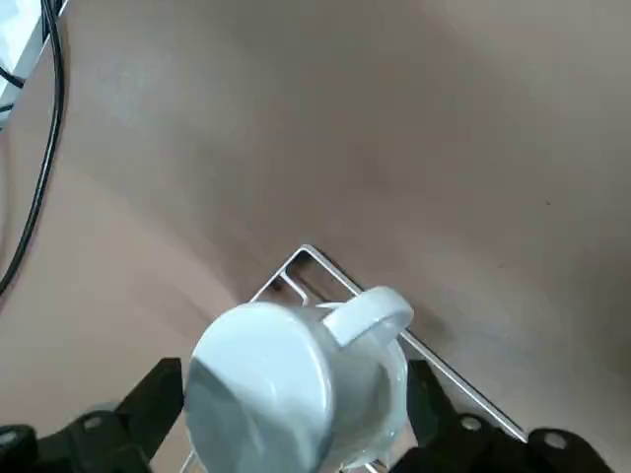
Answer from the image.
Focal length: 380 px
Which of these is closer to the viewer: the white cup located at (297, 388) or the spot at pixel (505, 289)? The white cup located at (297, 388), it seems.
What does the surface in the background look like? It is a plain, smooth, beige-brown surface with soft shadows on it.
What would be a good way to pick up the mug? Grip it gently by the handle.
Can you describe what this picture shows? A white mug sits on a metal wire rack between two black gripper fingers, with a black cable at the upper left against a plain beige-brown surface.
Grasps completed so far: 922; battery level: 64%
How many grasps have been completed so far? So far, 922 grasps have been completed.
